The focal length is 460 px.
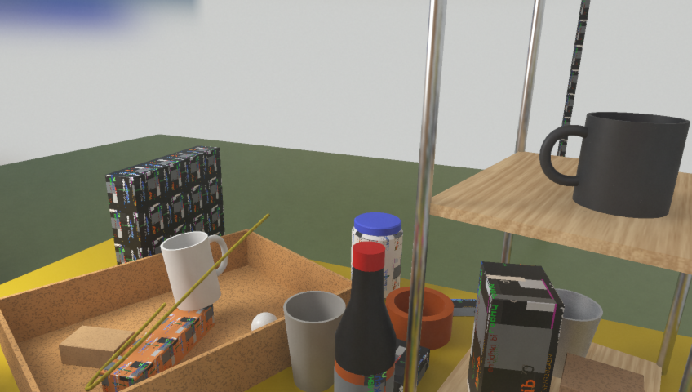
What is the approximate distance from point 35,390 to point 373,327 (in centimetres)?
34.2

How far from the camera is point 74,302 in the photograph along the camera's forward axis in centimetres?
69.2

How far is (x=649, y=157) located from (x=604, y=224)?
0.220ft

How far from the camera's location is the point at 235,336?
0.68 meters

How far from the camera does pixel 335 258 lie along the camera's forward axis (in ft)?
8.67

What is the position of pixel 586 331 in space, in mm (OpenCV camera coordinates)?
(290, 163, 560)

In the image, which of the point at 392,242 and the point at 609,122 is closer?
the point at 609,122

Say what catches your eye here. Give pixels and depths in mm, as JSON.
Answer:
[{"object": "cup", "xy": [312, 337], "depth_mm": 539}, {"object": "box", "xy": [160, 348], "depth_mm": 585}, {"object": "mug", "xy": [193, 268], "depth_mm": 649}]

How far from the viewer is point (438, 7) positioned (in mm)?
372

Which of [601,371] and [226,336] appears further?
[226,336]

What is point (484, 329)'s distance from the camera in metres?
0.48

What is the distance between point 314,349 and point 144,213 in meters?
0.39

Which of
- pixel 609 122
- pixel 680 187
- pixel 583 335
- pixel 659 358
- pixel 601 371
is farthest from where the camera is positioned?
pixel 659 358

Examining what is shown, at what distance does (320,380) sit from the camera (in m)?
0.57

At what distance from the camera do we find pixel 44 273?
0.86 meters

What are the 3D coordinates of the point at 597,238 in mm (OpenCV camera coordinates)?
(190, 32, 350)

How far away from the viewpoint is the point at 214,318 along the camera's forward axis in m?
0.72

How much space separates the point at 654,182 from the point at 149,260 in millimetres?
698
